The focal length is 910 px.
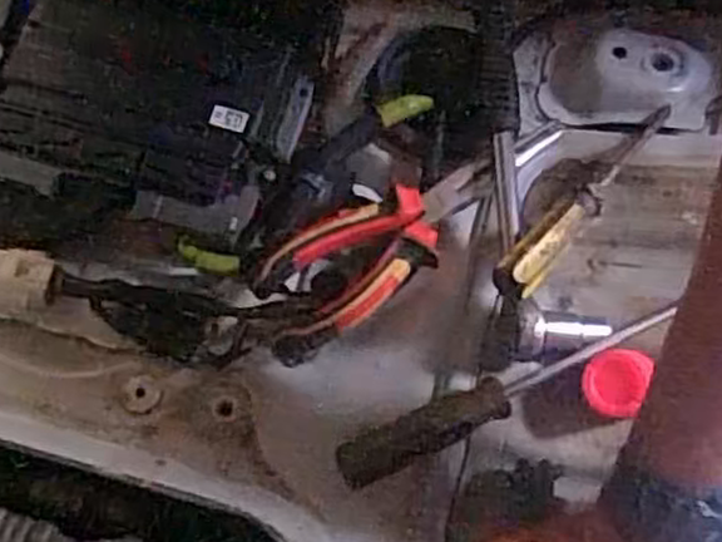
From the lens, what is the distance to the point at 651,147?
53.1 centimetres

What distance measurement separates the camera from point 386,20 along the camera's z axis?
0.576 metres

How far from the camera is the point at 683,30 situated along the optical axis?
54.0 centimetres

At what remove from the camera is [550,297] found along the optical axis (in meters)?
0.503

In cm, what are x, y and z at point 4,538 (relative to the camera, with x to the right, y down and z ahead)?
(-19.3, 14.5, 50.0)

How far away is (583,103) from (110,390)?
33.1 cm

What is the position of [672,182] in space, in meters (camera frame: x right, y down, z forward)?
(0.178, -0.051, 0.519)

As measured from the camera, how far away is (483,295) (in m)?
0.499

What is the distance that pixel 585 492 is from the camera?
442mm

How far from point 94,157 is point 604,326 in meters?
0.313

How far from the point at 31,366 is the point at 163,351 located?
0.222 ft

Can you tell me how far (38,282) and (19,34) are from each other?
0.174 m

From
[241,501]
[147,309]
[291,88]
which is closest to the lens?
[241,501]

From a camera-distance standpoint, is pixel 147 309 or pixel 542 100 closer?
pixel 147 309

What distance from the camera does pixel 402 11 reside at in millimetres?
576

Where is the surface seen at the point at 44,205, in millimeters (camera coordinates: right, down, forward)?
(-186, -39, 543)

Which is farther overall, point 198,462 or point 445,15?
point 445,15

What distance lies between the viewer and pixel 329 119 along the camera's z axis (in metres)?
0.564

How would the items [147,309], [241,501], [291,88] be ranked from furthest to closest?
[291,88] > [147,309] > [241,501]

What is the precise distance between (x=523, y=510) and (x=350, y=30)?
1.014ft

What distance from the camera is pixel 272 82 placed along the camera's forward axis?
0.567 metres

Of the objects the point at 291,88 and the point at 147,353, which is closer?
the point at 147,353

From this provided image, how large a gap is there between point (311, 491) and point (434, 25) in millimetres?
297
